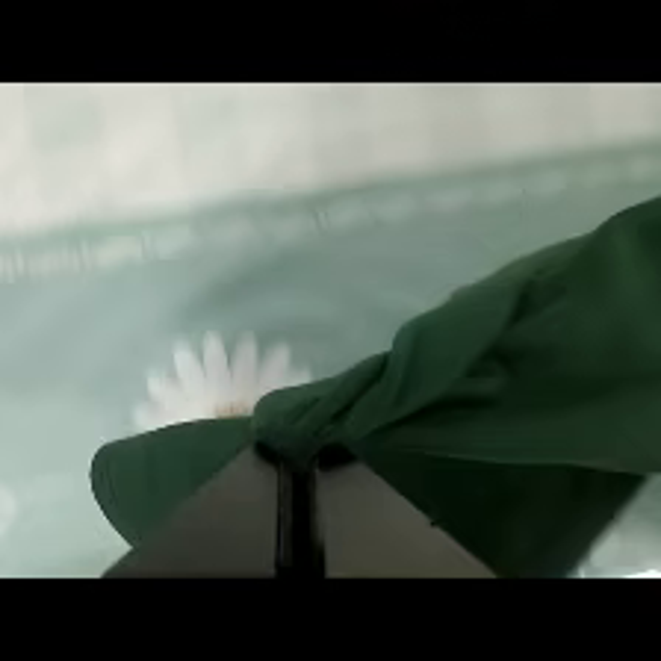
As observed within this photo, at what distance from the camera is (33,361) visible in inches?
15.57

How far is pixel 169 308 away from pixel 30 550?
15.7cm

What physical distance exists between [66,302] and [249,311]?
10.4 centimetres

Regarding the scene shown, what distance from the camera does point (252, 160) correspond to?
0.424 metres

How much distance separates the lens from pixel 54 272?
39.9cm

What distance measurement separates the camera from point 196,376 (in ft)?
1.366

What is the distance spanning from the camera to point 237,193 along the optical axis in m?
0.423

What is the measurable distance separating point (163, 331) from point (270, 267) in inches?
2.91

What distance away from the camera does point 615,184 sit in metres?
0.482

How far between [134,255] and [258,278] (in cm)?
7.3

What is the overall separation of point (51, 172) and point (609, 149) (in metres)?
0.360

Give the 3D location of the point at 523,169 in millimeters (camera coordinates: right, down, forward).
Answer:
(142, -114, 466)

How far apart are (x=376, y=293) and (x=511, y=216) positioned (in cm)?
10.7

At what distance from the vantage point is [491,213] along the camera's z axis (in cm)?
46.1

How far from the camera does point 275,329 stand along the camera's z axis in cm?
42.8

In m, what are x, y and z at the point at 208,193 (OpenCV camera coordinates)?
(-0.059, -0.088, 0.419)

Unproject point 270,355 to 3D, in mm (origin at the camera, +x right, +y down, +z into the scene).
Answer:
(-23, 8, 427)

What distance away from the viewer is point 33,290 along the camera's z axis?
1.299 ft
